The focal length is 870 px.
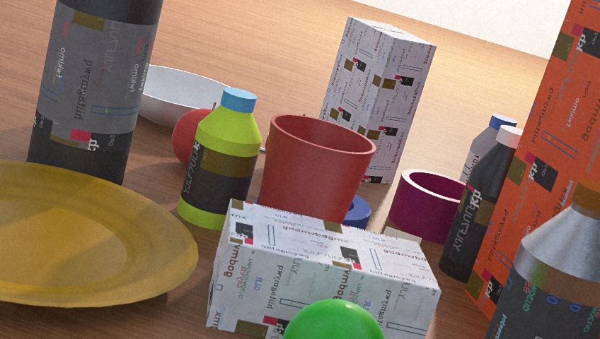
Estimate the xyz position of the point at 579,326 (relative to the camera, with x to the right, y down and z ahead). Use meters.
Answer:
(0.178, 0.100, 0.554)

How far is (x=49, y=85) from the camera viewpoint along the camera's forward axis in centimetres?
74.5

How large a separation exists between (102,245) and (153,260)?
0.152 ft

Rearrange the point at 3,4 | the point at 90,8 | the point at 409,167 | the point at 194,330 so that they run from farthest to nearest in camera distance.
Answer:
the point at 3,4 → the point at 409,167 → the point at 90,8 → the point at 194,330

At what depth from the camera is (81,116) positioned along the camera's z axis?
2.430 feet

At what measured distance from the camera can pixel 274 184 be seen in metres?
0.710

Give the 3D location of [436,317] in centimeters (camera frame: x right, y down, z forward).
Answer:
(11.3, 12.2, 71.9)

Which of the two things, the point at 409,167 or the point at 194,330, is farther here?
the point at 409,167

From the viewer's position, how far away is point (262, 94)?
51.36 inches

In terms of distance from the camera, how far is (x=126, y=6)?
71.8 centimetres

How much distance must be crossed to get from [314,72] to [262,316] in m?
1.029

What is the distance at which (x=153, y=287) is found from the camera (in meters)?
0.597

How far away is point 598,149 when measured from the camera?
64.3cm

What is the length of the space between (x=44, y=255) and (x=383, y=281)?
0.798 ft

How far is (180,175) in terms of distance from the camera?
874 millimetres

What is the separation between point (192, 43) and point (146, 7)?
2.656 feet

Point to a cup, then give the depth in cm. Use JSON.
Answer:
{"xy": [313, 167], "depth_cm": 68.8}

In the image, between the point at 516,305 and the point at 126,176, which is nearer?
the point at 516,305
